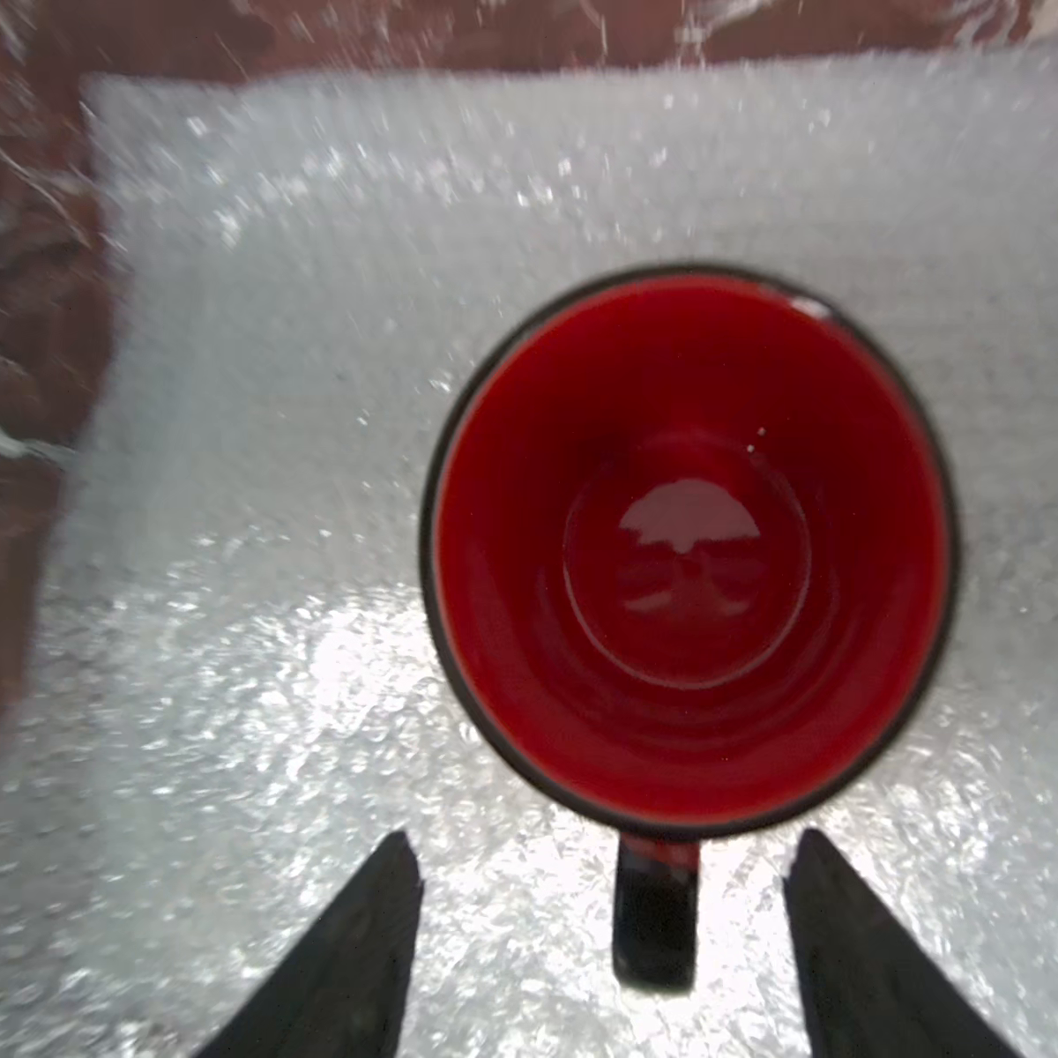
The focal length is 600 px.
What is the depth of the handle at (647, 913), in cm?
10.7
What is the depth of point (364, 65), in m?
0.222
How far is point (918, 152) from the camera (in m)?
0.183
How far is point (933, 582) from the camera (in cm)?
9.2
